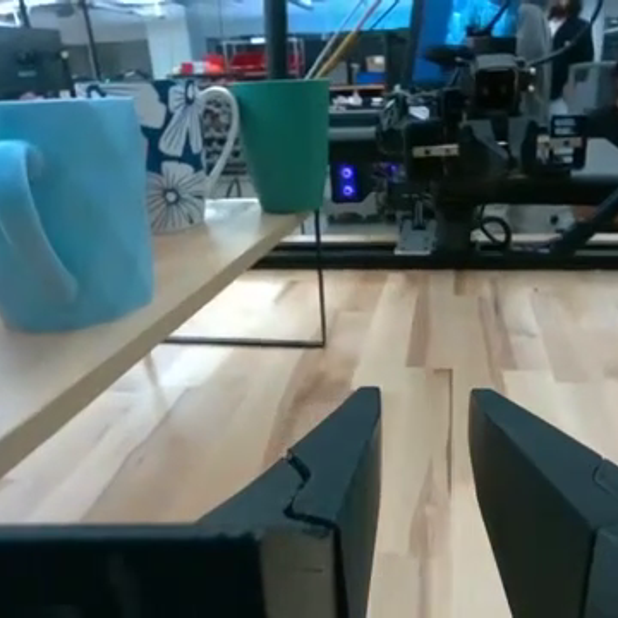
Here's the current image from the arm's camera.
Q1. What's the left-right separation from the fingertips to the light blue mug @ (36,162)?
1. left: 142 mm
2. right: 142 mm
A1. 1. left: 142 mm

Q2. would 200 mm of forward travel leave the gripper short of the teal cup @ (285,105)
1. Yes
2. No
A2. 1. Yes

Q3. how far to the patterned mug @ (170,102) from the fingertips
1. 685 mm
2. 1307 mm
3. 359 mm
4. 188 mm
A3. 3. 359 mm

Q4. what's the side-to-side gap from the fingers to the teal cup @ (285,105)
1. left: 80 mm
2. right: 80 mm
A4. 1. left: 80 mm

